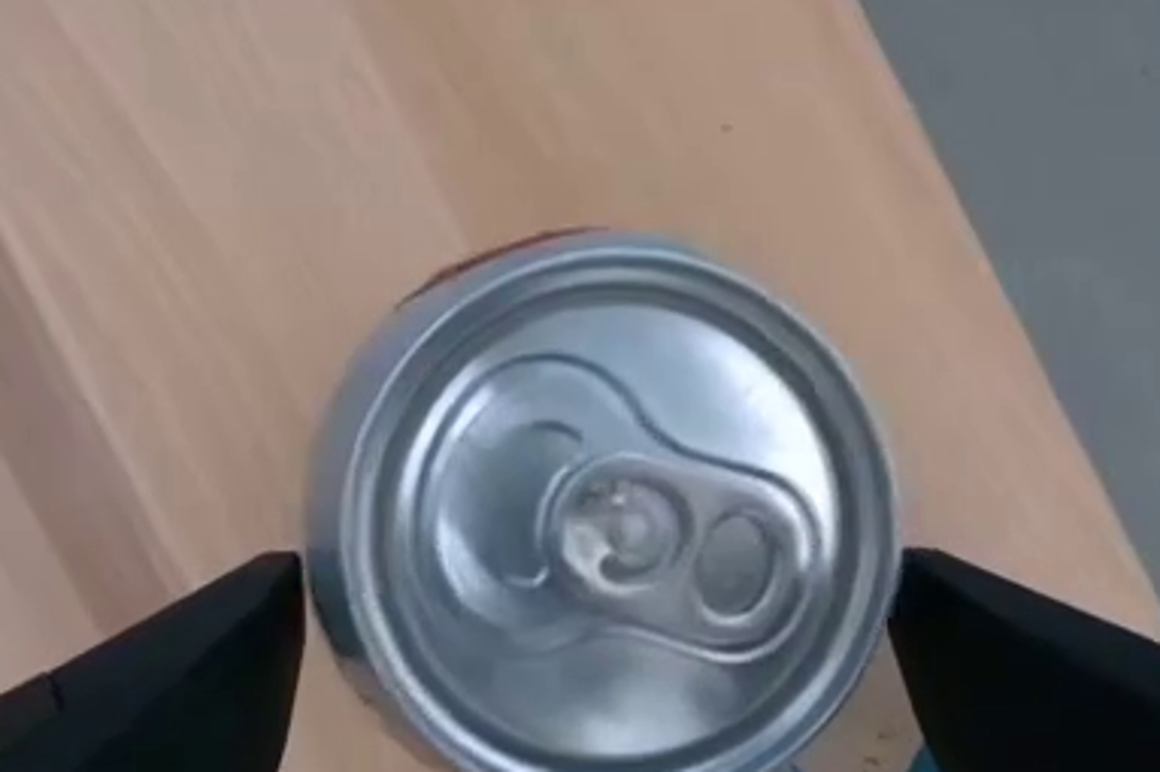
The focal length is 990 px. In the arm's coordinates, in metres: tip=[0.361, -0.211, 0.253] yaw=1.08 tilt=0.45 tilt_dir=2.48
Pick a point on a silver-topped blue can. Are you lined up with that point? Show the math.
Silver-topped blue can: at (598, 561)
Where the gripper would land: (612, 586)
Gap right in the image ~ -0.003 m
Gap up in the image ~ 0.004 m
Image right, in the arm's axes = (cos(yaw), sin(yaw)) = (cos(1.08), sin(1.08)) = (0.471, 0.882)
Image up, in the arm's axes = (-sin(yaw), cos(yaw)) = (-0.882, 0.471)
Move = gap right * image right + gap up * image up = -0.003 * (0.471, 0.882) + 0.004 * (-0.882, 0.471) = (-0.005, -0.001) m
Target = tip + move = (0.361, -0.211) + (-0.005, -0.001) = (0.356, -0.212) m
Length of the move = sqrt((-0.005)**2 + (-0.001)**2) = 0.005 m
Lined up (within 0.02 m)? 0.005 < 0.02, so yes
